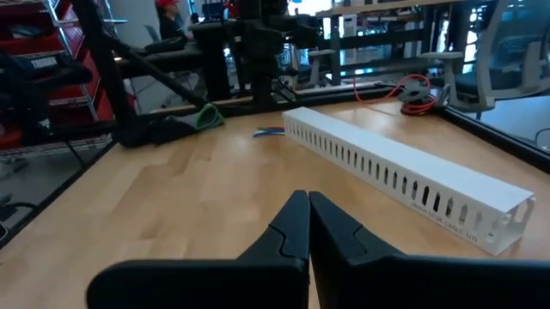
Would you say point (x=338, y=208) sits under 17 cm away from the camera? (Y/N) Y
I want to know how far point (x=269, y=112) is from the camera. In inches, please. It's about 29.7 in away.
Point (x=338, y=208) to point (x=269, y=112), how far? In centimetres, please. 68.3 cm
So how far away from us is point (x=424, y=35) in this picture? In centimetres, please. 302.7 cm or so.
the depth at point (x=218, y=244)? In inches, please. Depth: 13.1 in.
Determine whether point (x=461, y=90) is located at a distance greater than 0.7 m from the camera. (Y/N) Y
